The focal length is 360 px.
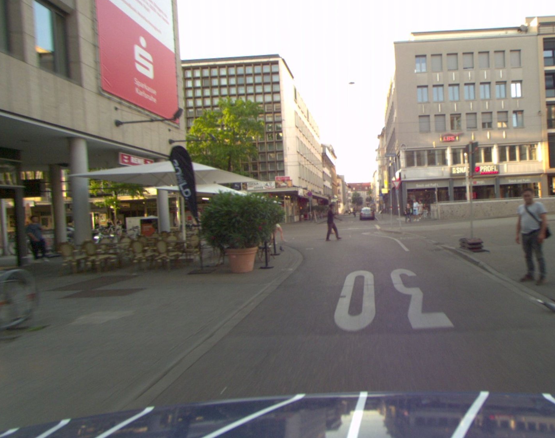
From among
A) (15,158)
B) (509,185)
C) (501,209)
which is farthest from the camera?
(509,185)

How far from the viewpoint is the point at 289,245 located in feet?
53.8

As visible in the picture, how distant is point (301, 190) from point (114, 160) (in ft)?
82.0

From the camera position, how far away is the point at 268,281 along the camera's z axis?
8.52 meters

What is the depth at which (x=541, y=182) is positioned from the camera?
3216cm

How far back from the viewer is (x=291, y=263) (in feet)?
36.2

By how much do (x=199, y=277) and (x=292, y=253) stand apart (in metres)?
4.63

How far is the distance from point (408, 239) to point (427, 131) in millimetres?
24812

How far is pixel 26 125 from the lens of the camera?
10288 mm

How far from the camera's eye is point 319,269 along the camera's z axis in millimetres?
9483

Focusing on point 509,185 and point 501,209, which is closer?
point 501,209

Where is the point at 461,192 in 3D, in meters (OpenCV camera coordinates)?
(24.10, -3.40, 42.38)

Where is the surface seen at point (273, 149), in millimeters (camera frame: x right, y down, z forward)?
(46, -7460, 39208)

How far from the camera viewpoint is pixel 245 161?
39894 millimetres

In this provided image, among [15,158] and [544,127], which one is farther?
[544,127]

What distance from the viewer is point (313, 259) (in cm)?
1140

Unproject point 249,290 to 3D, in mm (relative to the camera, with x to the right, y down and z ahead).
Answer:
(-466, 1445, 7636)

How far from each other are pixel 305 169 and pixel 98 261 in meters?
39.8

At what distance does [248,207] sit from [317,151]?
5538cm

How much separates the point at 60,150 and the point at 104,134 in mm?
1859

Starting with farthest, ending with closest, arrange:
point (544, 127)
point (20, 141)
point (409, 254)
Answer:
point (544, 127) > point (20, 141) > point (409, 254)

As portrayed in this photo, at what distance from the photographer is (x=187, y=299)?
7.27 meters

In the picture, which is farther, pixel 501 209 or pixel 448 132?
pixel 448 132
